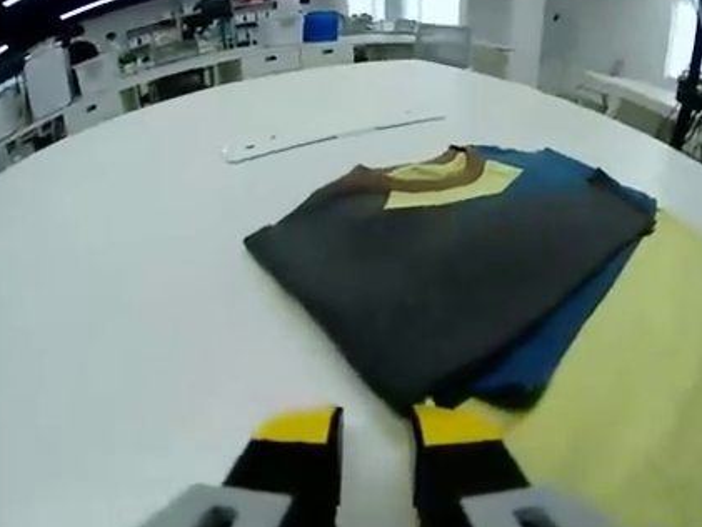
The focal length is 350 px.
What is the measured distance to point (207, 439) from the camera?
127mm

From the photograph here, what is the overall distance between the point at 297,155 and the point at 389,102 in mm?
260

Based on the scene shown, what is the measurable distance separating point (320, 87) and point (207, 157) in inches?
14.78

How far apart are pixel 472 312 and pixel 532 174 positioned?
0.21 m

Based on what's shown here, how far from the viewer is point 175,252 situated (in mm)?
232

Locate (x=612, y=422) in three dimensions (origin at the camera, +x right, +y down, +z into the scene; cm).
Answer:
(11.8, 7.4, 11.5)

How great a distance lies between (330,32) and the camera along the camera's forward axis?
2.18 m

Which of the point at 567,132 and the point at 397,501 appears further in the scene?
the point at 567,132

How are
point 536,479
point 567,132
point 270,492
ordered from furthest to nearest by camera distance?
point 567,132
point 536,479
point 270,492

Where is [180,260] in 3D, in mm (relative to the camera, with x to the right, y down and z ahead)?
(-119, -2, 224)

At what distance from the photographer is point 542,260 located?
195mm

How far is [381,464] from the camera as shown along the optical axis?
0.12 metres

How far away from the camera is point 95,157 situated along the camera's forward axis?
0.46 m

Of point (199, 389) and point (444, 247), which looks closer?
point (199, 389)

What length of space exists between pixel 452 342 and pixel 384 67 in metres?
0.91

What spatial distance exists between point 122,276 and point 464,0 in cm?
570.5

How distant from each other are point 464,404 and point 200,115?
0.62 meters

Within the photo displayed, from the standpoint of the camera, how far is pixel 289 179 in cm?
31.4

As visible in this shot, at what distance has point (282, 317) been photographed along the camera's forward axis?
0.595ft

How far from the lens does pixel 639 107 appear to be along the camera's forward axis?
1490 millimetres

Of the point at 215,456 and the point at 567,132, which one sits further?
the point at 567,132

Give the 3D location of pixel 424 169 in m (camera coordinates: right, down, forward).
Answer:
(0.065, -0.084, 0.301)

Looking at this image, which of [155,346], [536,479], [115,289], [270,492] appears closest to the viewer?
[270,492]
